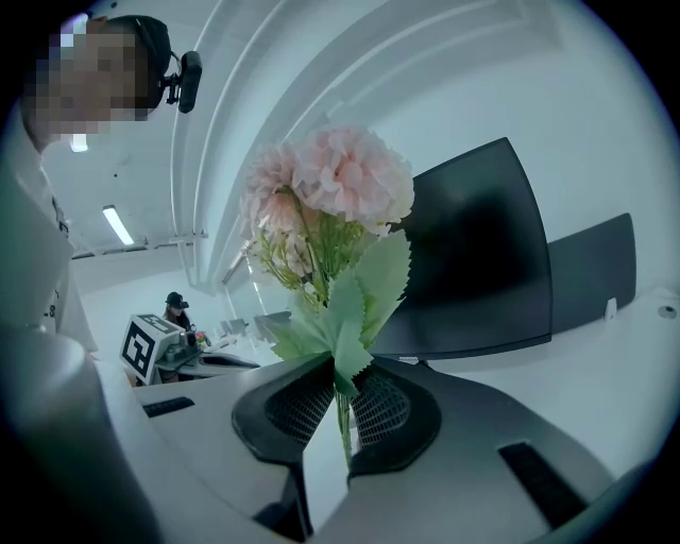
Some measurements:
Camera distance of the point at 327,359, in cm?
8.8 centimeters
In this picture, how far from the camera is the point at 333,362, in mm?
92 millimeters
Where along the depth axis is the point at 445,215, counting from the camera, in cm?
21.8 centimeters
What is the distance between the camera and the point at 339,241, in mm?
100 millimeters
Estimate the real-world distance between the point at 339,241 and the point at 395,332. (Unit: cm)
29.5 centimeters
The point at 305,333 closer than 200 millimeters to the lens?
yes
